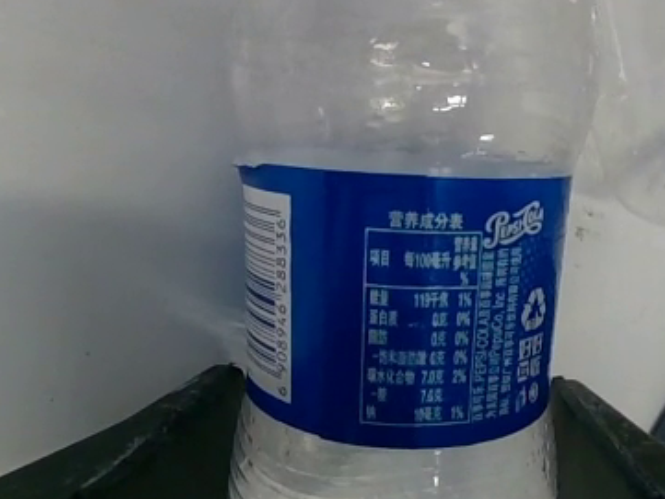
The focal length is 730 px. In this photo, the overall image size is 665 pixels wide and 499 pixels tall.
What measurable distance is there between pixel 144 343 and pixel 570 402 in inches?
3.17

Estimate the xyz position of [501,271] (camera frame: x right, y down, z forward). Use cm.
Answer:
(2.6, 0.3, 10.8)

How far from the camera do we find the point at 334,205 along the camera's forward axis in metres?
0.11

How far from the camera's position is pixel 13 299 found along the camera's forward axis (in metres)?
0.13

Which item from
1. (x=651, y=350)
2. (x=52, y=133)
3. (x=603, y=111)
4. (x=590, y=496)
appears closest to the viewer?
(x=590, y=496)

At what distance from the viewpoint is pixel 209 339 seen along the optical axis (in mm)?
148

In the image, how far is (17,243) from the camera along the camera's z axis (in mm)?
131

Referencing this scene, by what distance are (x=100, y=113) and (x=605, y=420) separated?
99 mm

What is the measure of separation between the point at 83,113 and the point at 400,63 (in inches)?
2.25

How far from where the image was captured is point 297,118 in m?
0.11

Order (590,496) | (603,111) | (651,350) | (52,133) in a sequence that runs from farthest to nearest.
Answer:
(651,350) → (603,111) → (52,133) → (590,496)

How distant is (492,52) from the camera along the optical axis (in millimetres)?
111

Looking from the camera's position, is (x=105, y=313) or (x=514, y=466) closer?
(x=514, y=466)

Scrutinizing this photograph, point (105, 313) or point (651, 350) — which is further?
point (651, 350)

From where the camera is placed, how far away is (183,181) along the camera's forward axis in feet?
0.46

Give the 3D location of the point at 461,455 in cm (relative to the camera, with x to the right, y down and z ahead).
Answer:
(2.1, 3.3, 11.3)

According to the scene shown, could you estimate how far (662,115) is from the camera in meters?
0.19

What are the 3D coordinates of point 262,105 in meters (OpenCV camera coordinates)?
(-0.011, -0.022, 0.118)

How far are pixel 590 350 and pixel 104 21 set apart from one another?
0.471 ft

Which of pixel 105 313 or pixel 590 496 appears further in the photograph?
pixel 105 313

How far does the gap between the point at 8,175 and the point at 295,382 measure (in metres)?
0.06

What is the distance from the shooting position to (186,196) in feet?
0.46

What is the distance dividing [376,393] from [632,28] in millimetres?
124
